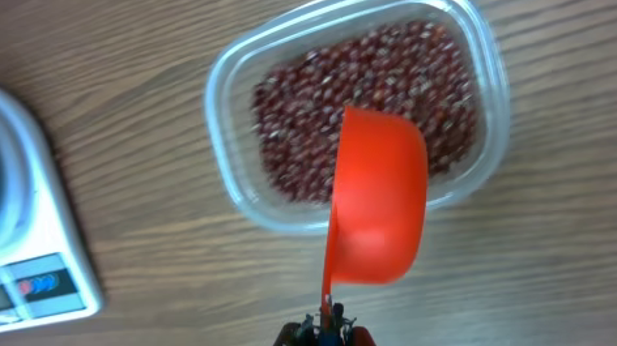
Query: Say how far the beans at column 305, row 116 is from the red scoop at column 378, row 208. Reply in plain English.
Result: ~0.157 m
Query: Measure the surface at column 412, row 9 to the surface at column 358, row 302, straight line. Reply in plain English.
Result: Roughly 0.204 m in a straight line.
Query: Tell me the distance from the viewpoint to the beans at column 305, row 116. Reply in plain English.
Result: 0.266 m or so.
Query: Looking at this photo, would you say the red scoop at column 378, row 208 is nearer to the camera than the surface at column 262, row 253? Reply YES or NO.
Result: YES
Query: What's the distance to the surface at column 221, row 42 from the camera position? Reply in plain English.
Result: It's about 0.319 m away.
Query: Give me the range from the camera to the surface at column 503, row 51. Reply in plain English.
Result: 0.262 m, roughly.
